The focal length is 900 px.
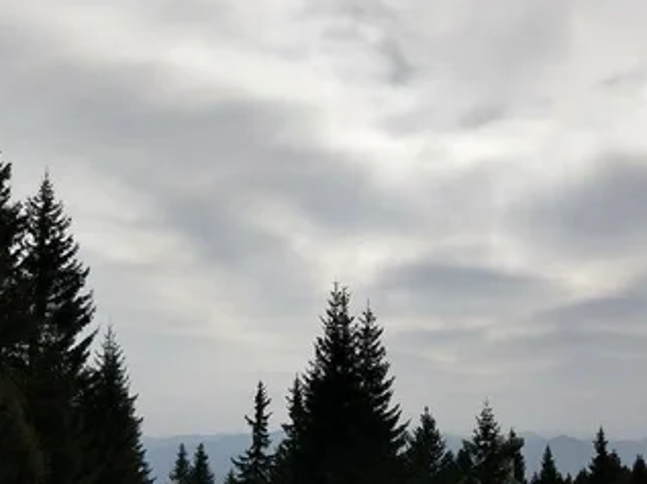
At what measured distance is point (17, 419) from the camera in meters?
17.1

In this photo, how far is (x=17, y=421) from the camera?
17.1 meters

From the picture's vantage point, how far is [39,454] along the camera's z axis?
695 inches

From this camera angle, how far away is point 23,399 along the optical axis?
18.6 metres

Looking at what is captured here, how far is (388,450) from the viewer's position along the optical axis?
100ft

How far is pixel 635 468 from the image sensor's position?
74256 mm

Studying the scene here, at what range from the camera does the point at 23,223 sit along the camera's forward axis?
20211mm

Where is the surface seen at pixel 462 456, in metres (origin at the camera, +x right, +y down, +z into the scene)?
(6.36, 9.82, 40.46)

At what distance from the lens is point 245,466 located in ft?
224

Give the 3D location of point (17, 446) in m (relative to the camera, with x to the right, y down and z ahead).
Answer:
(-5.78, 3.87, 17.07)

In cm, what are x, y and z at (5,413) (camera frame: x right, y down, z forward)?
(-596, 323, 1699)

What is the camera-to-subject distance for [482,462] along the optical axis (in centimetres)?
3692
